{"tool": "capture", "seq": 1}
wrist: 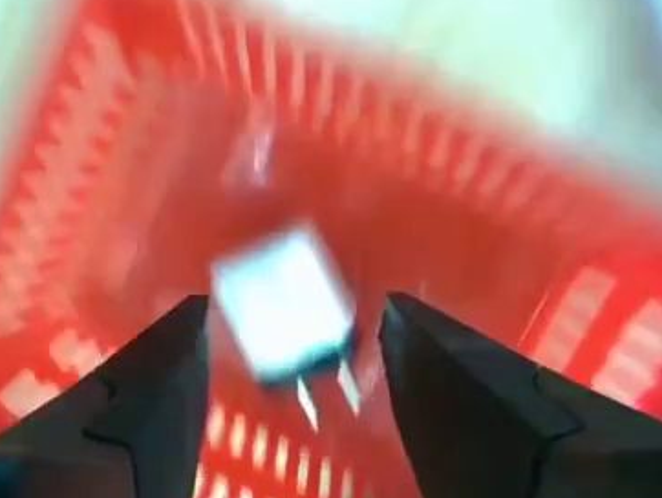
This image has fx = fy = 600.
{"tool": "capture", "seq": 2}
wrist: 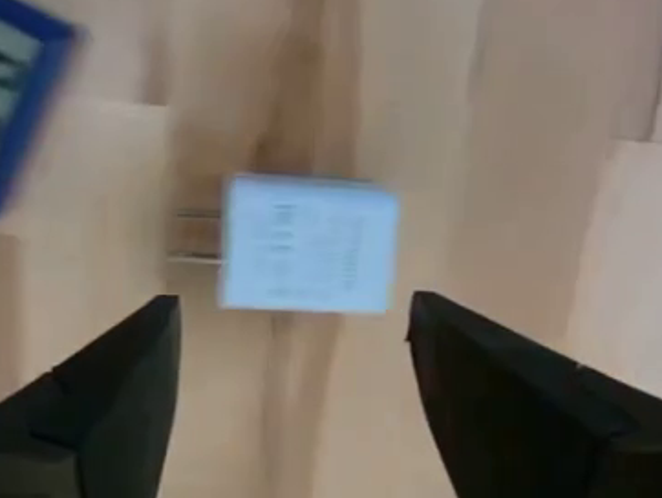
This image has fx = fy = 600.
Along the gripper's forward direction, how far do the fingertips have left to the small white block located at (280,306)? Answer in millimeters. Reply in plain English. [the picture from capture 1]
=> Along where the gripper points, the separation between its tips and the small white block located at (280,306) is 48 millimetres.
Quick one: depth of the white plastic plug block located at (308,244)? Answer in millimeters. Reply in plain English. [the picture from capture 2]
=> The distance between the camera and the white plastic plug block located at (308,244) comes out to 170 millimetres.
